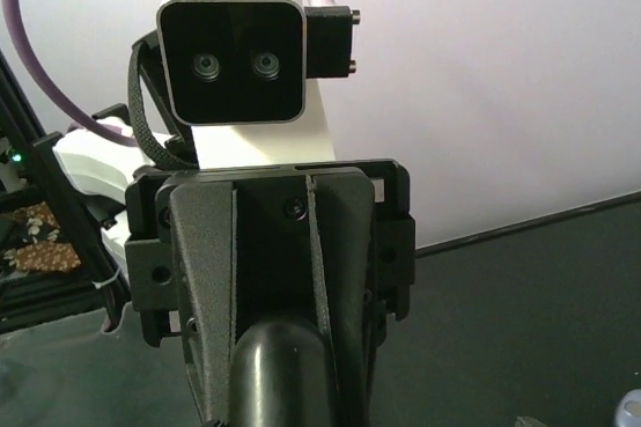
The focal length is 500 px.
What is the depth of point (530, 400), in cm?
52.0
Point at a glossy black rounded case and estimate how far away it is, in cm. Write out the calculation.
Pixel: (279, 374)
Opposite edges: (229, 380), (333, 380)
Span in pixels = 333 - 229 = 104 px
True span ≈ 2.5 cm
Depth = focal length · true span / span in pixels = 500 · 2.5 / 104 = 12.0 cm
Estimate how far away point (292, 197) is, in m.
0.16
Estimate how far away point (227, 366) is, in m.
0.13
